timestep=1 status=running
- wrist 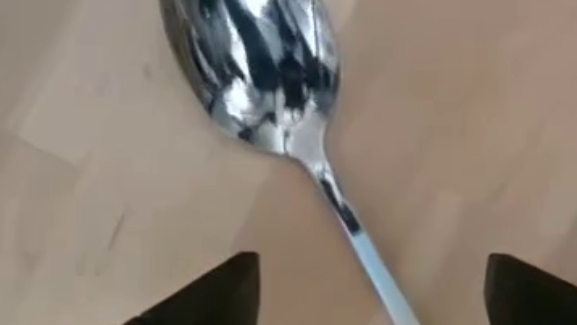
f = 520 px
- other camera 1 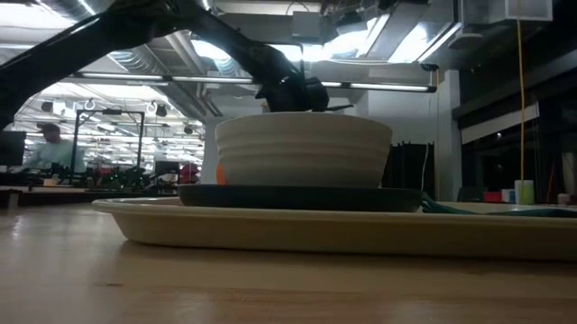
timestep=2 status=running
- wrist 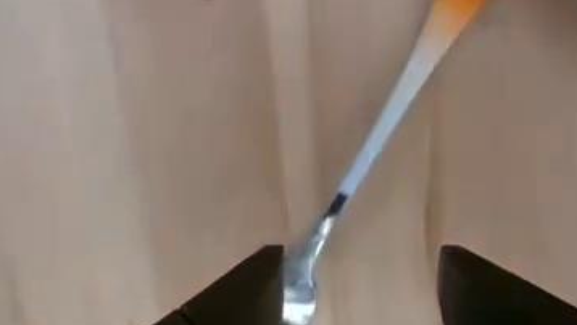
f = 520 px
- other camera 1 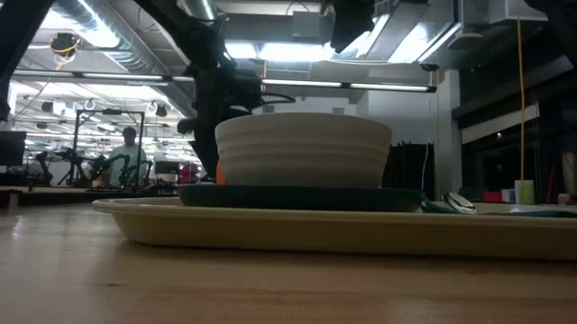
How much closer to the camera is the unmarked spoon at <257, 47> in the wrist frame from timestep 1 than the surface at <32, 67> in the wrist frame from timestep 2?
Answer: 3.6 centimetres
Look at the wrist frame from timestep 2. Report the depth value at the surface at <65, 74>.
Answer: around 16.3 centimetres
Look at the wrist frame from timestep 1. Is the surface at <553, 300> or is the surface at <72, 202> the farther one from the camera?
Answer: the surface at <72, 202>
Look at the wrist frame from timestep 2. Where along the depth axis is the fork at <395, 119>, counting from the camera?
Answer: around 15.6 centimetres
